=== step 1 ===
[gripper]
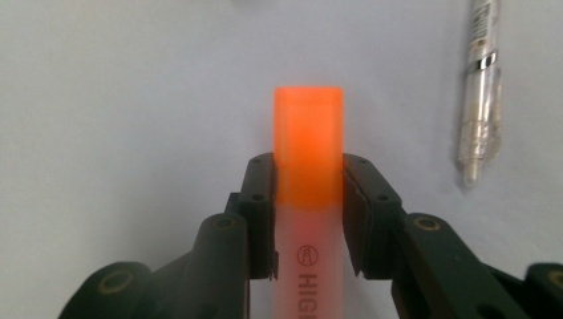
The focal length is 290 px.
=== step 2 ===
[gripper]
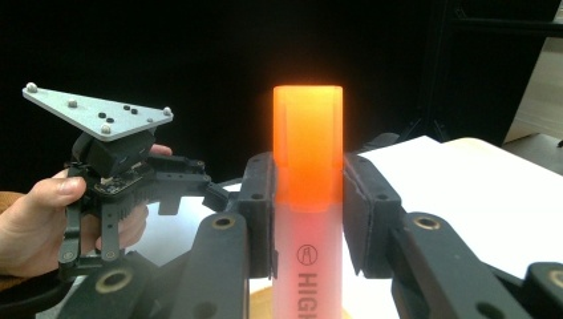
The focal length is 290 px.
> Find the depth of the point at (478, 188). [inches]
14.2 in
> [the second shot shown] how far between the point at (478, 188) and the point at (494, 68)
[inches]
34.8 in
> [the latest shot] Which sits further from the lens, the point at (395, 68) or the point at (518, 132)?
the point at (518, 132)
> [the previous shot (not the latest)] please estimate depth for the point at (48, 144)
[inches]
5.9 in
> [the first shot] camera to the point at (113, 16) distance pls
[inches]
6.3 in
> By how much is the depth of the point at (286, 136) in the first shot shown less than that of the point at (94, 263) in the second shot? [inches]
4.0 in
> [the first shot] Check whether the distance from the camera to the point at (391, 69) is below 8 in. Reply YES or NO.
YES
